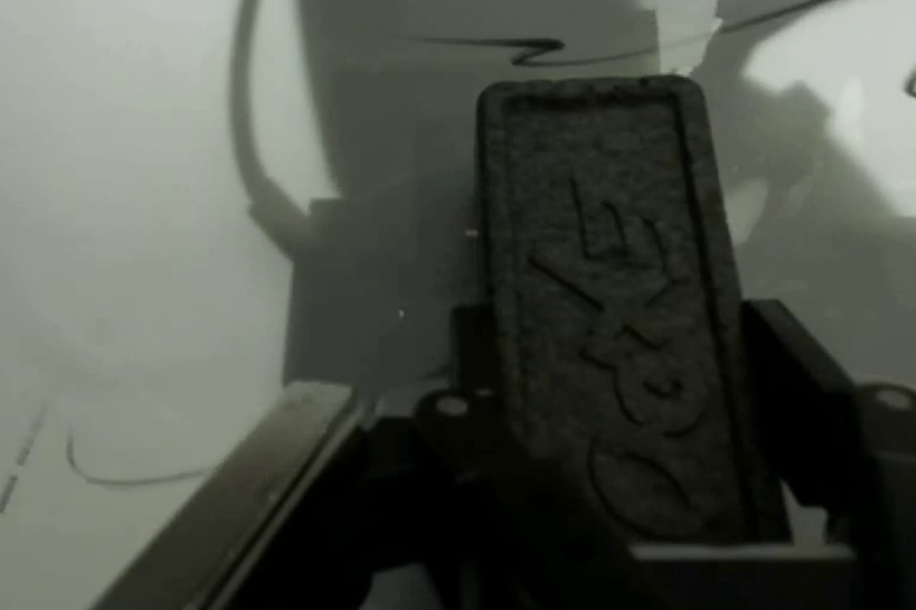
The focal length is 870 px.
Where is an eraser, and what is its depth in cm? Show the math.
Position in the image: (609, 247)
Opposite edges: (496, 340), (739, 292)
Size in the image = √((739 - 496)² + (340 - 292)²) = 248 px
True size ≈ 4.4 cm
Depth = focal length × true size / size in the image = 870 × 4.4 / 248 = 15.4 cm
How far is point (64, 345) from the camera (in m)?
0.191
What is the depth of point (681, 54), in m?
0.204
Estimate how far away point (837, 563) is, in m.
0.096
